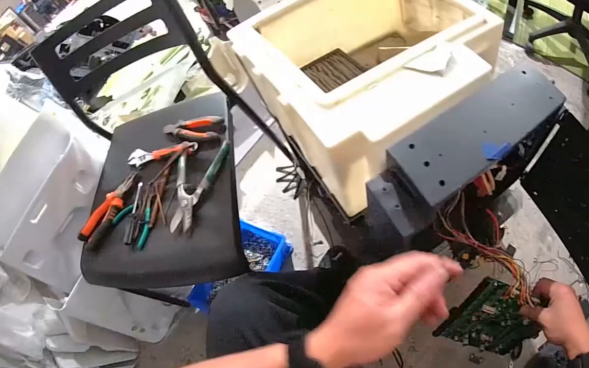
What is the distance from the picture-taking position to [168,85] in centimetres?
90.3

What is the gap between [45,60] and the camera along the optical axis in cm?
49.8

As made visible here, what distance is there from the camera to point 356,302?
0.232 m

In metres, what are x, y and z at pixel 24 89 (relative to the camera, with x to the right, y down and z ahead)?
(-0.731, -0.285, 0.616)

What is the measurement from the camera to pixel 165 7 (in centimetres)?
46.6

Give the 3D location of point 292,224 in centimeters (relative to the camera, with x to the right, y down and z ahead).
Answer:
(-0.5, 12.8, 99.9)

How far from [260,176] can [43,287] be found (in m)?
0.811

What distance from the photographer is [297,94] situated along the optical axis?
1.336ft

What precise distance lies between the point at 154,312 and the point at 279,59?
802 millimetres

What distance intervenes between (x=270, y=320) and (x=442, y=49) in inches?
17.04

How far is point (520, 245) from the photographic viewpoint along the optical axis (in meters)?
0.762

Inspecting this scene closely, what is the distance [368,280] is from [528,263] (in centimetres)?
80.5

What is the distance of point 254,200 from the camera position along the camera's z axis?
3.510ft

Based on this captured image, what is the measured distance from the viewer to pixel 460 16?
478mm

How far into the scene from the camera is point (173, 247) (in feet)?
1.732

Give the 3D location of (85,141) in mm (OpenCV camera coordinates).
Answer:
(-512, -117, 662)
